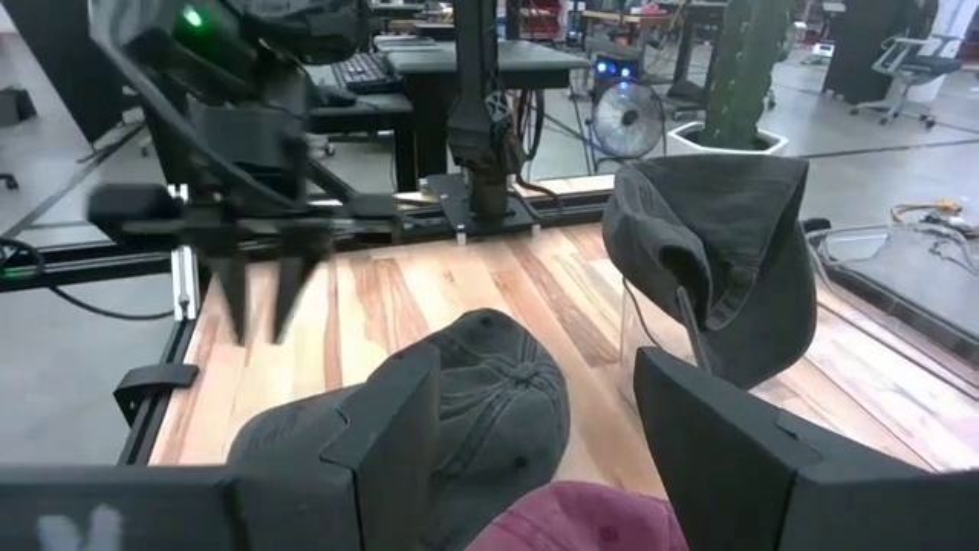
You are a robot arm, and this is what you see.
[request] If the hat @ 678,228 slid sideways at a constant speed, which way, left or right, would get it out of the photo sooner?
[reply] right
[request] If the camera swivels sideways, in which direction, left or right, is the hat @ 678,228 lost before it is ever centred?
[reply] left
